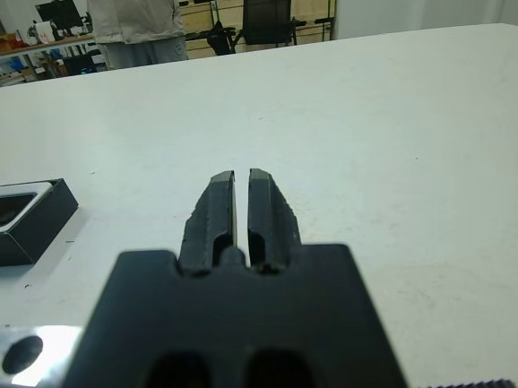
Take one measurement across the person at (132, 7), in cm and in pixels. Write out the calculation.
Physical size ≈ 40.0 cm
Opposite edges: (89, 14), (178, 1)
Size in the image = √((178 − 89)² + (14 − 1)²) = 90 px
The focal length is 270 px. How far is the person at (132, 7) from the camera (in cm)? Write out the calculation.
Distance from the camera = focal length × physical size ÷ size in the image = 270 × 40.0 ÷ 90 = 120.0 cm
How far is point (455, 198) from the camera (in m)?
0.14
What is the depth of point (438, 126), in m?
0.20
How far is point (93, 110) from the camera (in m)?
0.36
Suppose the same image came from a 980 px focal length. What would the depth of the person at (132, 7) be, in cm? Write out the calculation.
Distance from the camera = focal length × physical size ÷ size in the image = 980 × 40.0 ÷ 90 = 435.6 cm
